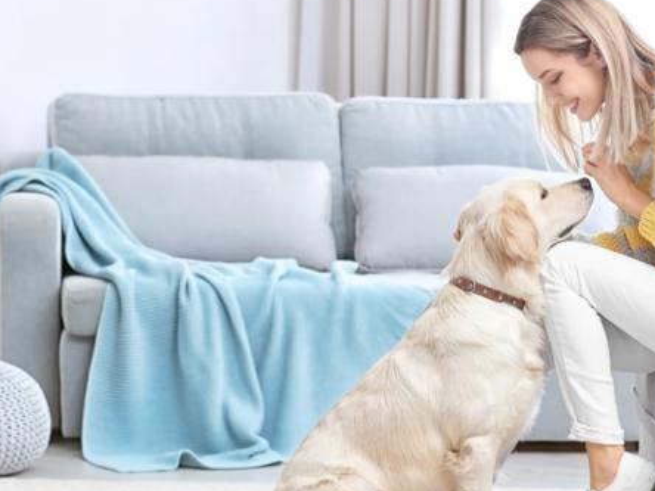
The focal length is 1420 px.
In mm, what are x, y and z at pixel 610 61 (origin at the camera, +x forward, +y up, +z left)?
(2429, 319, -488)

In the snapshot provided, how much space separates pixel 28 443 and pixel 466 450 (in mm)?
1453

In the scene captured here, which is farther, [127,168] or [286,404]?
[127,168]

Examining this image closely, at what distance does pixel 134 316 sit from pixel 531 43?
149cm

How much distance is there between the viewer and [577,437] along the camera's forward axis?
2.35m

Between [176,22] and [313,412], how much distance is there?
2041 millimetres

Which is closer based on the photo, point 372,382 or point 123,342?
point 372,382

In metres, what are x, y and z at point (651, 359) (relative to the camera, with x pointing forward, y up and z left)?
(2.48, -0.20, -0.57)

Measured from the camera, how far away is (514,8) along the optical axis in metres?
5.20

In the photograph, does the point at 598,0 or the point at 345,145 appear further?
the point at 345,145

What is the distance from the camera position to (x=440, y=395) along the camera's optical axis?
2.32 m

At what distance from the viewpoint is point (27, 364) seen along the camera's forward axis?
12.2 ft

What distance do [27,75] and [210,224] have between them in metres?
1.10

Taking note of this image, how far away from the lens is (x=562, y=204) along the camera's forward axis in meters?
2.43

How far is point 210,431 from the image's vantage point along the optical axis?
3572 millimetres

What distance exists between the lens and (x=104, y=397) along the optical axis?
3.59 meters

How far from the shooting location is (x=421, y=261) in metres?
4.15

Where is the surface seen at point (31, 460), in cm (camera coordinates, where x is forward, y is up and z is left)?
(343, -52, 71)

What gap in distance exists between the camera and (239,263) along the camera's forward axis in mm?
4150

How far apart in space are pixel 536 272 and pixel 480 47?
2890 mm

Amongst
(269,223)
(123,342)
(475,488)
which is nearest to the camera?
(475,488)

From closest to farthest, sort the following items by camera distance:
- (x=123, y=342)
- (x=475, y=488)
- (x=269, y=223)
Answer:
(x=475, y=488) < (x=123, y=342) < (x=269, y=223)

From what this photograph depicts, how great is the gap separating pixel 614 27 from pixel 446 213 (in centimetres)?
175
